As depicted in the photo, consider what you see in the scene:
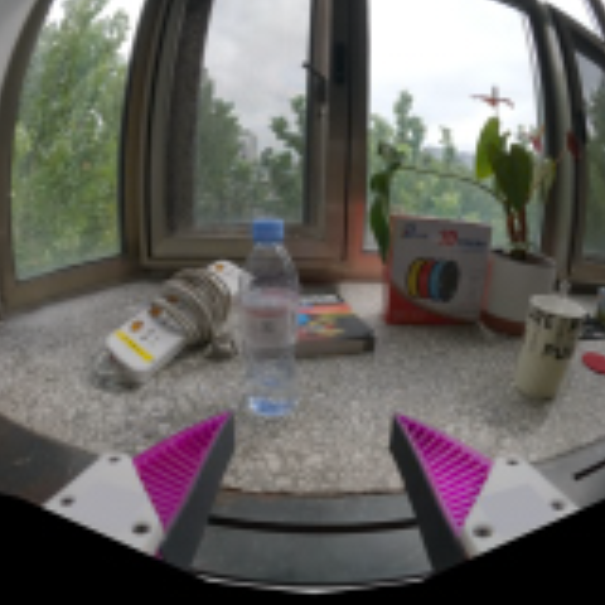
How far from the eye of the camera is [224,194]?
34.95 inches

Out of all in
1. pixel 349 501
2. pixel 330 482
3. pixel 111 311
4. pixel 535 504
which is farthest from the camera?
pixel 111 311

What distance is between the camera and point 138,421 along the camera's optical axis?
0.330m

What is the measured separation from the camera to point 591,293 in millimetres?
872

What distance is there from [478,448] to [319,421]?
18.2 centimetres

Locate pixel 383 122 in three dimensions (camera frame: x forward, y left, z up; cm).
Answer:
(82.0, -22.7, 50.9)

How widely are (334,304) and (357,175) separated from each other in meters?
0.336

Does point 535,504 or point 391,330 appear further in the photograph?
point 391,330

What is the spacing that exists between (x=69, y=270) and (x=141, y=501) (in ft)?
2.966

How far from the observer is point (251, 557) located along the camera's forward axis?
7.30 inches

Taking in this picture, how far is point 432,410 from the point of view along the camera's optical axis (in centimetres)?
36.8

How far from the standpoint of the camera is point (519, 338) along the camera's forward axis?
0.551 metres

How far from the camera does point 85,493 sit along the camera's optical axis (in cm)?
7.1

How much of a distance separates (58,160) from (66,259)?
27.9 cm

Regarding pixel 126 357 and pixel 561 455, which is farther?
pixel 126 357

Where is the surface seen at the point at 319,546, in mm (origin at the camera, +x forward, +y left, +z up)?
(198, -11, -184)

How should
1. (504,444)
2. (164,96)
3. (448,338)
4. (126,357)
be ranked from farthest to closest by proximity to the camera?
(164,96) → (448,338) → (126,357) → (504,444)

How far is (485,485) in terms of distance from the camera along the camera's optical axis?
0.266 feet

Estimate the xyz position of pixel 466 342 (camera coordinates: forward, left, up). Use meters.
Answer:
(0.548, -0.299, -0.074)

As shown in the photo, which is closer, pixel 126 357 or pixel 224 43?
pixel 126 357

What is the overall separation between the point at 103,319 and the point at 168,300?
0.789ft

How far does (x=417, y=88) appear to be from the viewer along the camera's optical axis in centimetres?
77.8

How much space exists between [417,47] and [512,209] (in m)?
0.611
